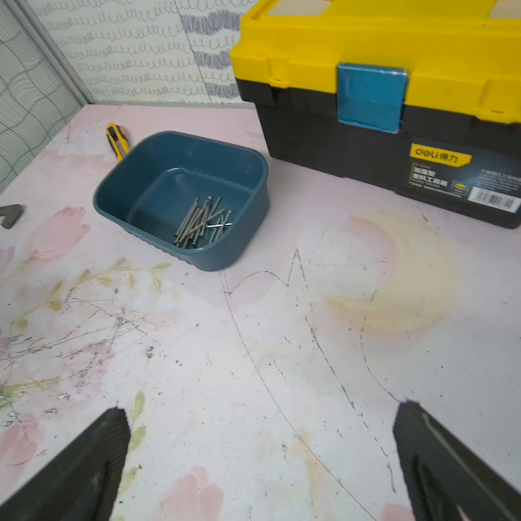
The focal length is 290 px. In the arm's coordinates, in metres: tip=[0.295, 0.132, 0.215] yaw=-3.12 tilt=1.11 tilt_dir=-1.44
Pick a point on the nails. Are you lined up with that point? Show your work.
Nails: pixel (202, 220)
Going straight down, the gripper lands at: (307, 461)
Error right in the picture ≈ -0.127 m
Error up in the picture ≈ 0.276 m
Picture right, in the arm's axes = (cos(yaw), sin(yaw)) = (cos(-3.12), sin(-3.12)) = (-1.000, -0.022)
Picture up, in the arm's axes = (-sin(yaw), cos(yaw)) = (0.022, -1.000)
Move = error right · picture right + error up · picture up = -0.127 · (-1.000, -0.022) + 0.276 · (0.022, -1.000) = (0.133, -0.273) m
Goal = tip + move = (0.295, 0.132) + (0.133, -0.273) = (0.428, -0.141) m
Length of the move = √(0.133² + (-0.273)²) = 0.304 m
Lined up (within 0.02 m)? 0.304 ≥ 0.02, so no
